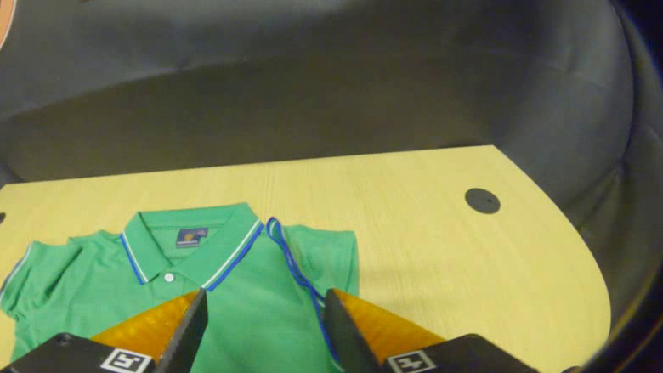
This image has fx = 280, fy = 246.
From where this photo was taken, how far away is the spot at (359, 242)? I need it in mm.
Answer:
280 mm
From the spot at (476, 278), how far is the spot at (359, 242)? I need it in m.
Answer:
0.136 m
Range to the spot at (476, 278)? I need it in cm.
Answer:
23.7 cm
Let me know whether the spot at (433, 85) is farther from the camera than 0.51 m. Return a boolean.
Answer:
false
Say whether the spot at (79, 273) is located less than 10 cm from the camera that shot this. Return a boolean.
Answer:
false
